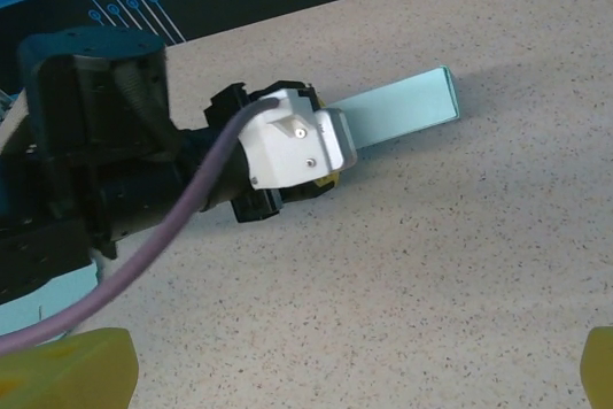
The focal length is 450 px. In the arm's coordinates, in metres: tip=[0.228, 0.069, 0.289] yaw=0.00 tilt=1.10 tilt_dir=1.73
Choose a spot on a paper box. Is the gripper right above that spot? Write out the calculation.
Paper box: at (401, 105)
Where the gripper would land: below the image
Gap right in the image ≈ -0.019 m
Gap up in the image ≈ 0.260 m
Image right, in the arm's axes = (cos(yaw), sin(yaw)) = (cos(0.00), sin(0.00)) = (1.000, 0.000)
Image up, in the arm's axes = (-sin(yaw), cos(yaw)) = (0.000, 1.000)
Move = gap right · image right + gap up · image up = -0.019 · (1.000, 0.000) + 0.260 · (0.000, 1.000) = (-0.019, 0.260) m
New position = tip + move = (0.228, 0.069) + (-0.019, 0.260) = (0.209, 0.329) m
Length of the move = √((-0.019)² + 0.260²) = 0.261 m
Lined up (within 0.02 m)? 0.261 ≥ 0.02, so no
